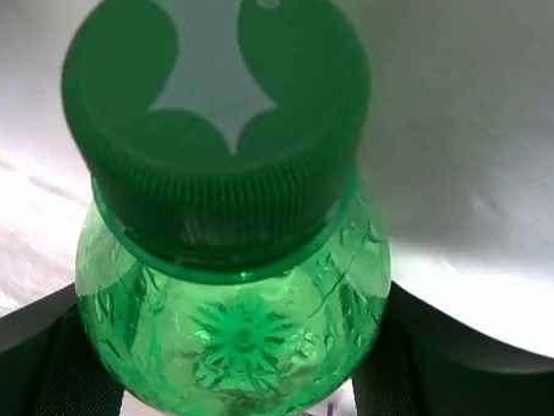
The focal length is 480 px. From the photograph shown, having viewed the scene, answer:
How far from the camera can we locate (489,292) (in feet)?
0.518

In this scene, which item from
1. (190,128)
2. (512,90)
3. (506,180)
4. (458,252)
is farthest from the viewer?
(458,252)

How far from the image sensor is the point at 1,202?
0.233 meters

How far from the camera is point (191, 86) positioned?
2.42 inches

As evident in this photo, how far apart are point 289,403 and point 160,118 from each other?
0.064 meters

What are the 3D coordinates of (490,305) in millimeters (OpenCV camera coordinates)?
(73, 34, 167)

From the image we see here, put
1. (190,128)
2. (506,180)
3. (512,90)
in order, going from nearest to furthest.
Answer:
(190,128)
(512,90)
(506,180)

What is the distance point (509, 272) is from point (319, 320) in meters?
0.079

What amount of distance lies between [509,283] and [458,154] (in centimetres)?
6.7

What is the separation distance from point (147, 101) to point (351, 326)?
0.176 feet

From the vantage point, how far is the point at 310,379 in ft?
0.306

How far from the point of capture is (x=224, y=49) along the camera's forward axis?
6.3 centimetres

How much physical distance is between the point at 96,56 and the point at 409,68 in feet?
0.169

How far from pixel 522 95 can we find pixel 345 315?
50mm

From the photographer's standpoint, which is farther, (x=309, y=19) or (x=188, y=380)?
(x=188, y=380)

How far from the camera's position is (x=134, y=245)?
74 millimetres

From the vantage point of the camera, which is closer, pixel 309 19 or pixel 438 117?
pixel 309 19

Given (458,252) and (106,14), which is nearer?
(106,14)

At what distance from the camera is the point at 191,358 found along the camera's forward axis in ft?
0.288

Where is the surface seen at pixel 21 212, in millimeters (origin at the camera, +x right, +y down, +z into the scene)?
(-127, 2, 235)

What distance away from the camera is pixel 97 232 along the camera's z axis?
0.091 m

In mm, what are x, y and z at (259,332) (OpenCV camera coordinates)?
(-3, 22, 86)

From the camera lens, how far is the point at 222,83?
6.2 cm
